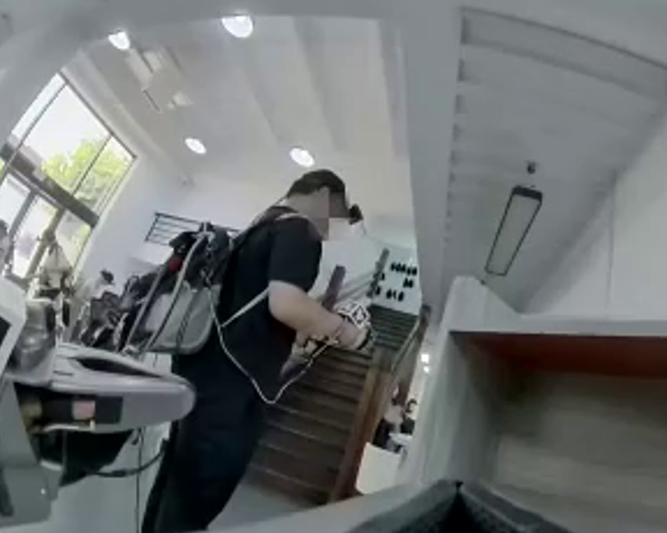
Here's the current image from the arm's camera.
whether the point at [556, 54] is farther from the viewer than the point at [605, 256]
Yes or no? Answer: No.
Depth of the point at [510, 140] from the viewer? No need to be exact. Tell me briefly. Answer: Depth: 2.0 metres.
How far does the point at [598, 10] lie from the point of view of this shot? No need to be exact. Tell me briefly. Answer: Estimated at 1.0 metres.
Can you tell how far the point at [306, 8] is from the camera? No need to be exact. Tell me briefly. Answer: 1.6 metres or so.
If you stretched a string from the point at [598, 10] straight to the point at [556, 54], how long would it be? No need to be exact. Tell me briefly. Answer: Around 0.4 metres.
